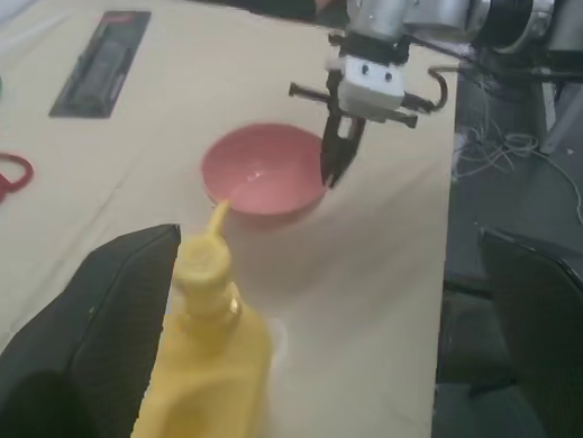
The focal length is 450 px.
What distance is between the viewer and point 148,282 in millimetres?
81

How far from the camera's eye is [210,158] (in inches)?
17.76

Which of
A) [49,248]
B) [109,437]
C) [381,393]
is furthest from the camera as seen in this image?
[49,248]

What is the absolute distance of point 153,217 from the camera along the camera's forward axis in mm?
463

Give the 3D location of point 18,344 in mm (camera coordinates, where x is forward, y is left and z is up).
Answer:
(60, 37, -17)

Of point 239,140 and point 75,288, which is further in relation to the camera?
point 239,140

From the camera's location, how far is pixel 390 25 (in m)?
0.355

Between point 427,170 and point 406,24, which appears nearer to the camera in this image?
point 406,24

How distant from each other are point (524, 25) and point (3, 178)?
0.543 m

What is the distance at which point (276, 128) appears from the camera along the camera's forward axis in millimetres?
466

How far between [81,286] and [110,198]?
1.457 ft

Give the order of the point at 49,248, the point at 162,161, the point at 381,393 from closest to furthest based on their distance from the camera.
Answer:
the point at 381,393 → the point at 49,248 → the point at 162,161

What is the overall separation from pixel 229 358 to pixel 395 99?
0.238 meters

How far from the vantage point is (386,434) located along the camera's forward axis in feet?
1.110

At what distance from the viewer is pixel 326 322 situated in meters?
0.398

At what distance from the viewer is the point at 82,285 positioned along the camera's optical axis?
68 millimetres

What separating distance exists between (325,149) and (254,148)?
0.105m

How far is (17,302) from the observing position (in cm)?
39.7

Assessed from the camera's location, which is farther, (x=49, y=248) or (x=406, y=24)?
(x=49, y=248)

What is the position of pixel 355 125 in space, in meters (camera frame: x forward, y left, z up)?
(0.381, -0.055, 0.081)

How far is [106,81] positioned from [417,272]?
487mm

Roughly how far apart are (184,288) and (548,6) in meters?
0.371

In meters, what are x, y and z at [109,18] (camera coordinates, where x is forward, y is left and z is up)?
(0.725, 0.301, 0.333)
